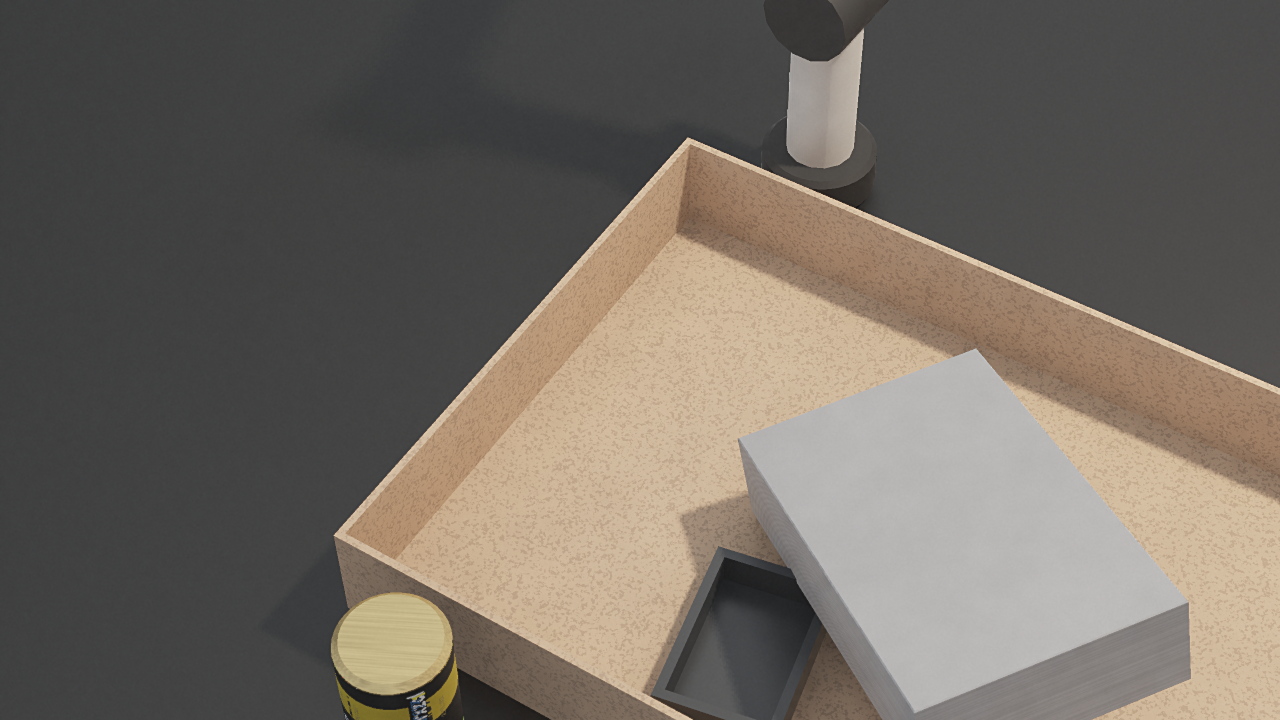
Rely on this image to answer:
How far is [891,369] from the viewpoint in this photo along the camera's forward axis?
145.4cm

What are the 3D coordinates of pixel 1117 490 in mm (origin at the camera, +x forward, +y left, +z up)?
(1386, -305, -83)

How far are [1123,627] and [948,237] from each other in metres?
0.446

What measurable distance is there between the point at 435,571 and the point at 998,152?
0.541 m

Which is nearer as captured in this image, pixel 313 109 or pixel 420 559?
pixel 420 559

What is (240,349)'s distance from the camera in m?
1.476

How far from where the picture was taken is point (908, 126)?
1.613 metres

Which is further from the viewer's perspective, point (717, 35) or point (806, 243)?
point (717, 35)

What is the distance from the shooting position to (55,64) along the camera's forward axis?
1669mm

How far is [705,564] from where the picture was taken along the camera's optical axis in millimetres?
1352

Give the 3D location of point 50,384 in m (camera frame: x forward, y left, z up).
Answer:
(1.458, 0.396, -0.016)

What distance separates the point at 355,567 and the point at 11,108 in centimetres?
55.6

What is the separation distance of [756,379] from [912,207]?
0.661ft

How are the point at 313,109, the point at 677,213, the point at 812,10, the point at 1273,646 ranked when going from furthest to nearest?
the point at 313,109, the point at 677,213, the point at 812,10, the point at 1273,646

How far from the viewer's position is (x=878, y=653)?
117.4 cm

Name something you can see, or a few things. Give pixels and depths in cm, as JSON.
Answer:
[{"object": "tray", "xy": [742, 644], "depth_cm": 130.9}]

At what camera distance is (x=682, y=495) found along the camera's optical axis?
1.387 m

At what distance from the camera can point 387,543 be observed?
1.337 metres
